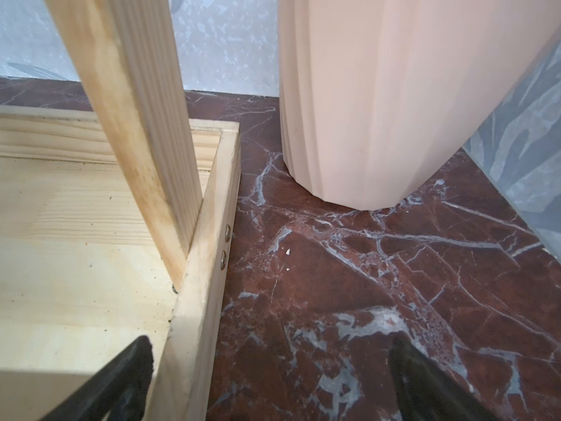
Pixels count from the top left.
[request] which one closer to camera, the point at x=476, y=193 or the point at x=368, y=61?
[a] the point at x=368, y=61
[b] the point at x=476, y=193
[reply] [a]
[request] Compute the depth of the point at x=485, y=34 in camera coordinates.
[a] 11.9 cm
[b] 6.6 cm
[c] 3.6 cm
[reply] [a]
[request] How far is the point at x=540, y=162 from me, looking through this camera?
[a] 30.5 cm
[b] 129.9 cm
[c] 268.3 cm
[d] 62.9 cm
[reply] [a]
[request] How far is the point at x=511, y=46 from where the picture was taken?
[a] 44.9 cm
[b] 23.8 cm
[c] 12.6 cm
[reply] [c]
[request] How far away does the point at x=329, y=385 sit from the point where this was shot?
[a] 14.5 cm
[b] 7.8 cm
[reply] [a]
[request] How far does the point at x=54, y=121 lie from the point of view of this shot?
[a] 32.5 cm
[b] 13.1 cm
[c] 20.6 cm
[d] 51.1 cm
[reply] [c]
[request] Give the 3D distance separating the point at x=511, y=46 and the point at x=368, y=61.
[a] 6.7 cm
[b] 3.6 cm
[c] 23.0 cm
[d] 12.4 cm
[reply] [a]
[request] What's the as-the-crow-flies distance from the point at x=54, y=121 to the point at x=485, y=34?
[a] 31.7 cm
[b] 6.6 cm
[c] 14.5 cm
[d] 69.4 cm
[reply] [a]
